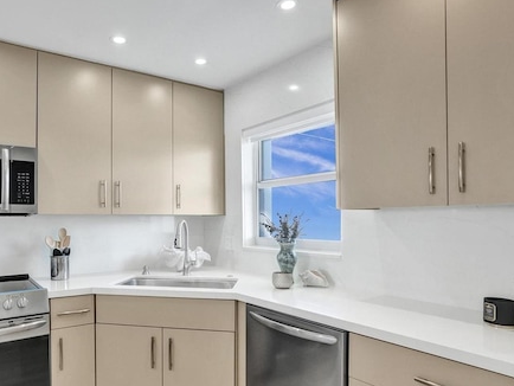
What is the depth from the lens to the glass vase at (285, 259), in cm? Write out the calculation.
Opposite edges: (286, 242), (286, 273)
Actual size across the view ≈ 18.7 cm
Apparent size = 273 − 242 = 31 px
Focal length ≈ 380 px
Distance = focal length × actual size / apparent size = 380 × 18.7 / 31 = 229.2 cm
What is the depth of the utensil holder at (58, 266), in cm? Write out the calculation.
Opposite edges: (60, 255), (60, 280)
Actual size across the view ≈ 16.6 cm
Apparent size = 280 − 255 = 25 px
Distance = focal length × actual size / apparent size = 380 × 16.6 / 25 = 252.3 cm
